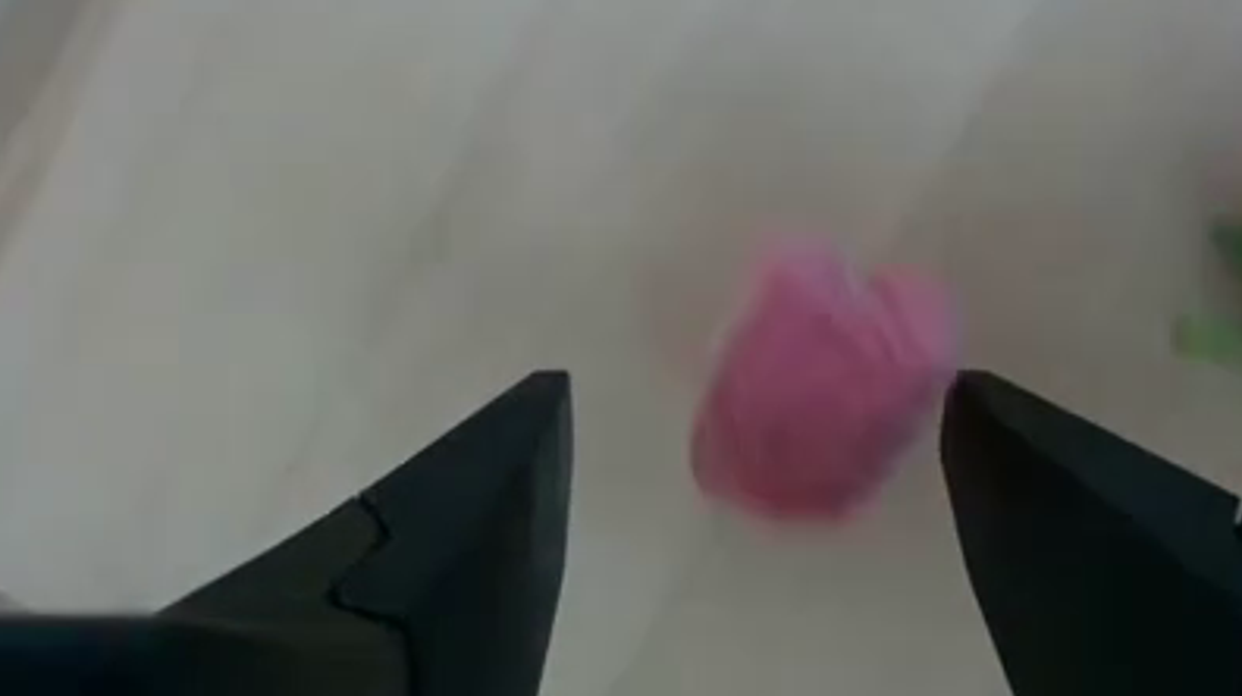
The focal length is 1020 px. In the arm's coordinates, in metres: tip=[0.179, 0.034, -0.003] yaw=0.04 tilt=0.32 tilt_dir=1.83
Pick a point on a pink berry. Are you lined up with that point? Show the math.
Pink berry: at (820, 380)
Where the gripper would land: (732, 413)
Gap right in the image ≈ 0.009 m
Gap up in the image ≈ 0.005 m
Image right, in the arm's axes = (cos(yaw), sin(yaw)) = (cos(0.04), sin(0.04)) = (0.999, 0.040)
Image up, in the arm's axes = (-sin(yaw), cos(yaw)) = (-0.040, 0.999)
Move = gap right × image right + gap up × image up = 0.009 × (0.999, 0.040) + 0.005 × (-0.040, 0.999) = (0.009, 0.005) m
Target = tip + move = (0.179, 0.034) + (0.009, 0.005) = (0.188, 0.039) m
Distance to move = √(0.009² + 0.005²) = 0.010 m
Lined up (within 0.02 m)? 0.010 < 0.02, so yes
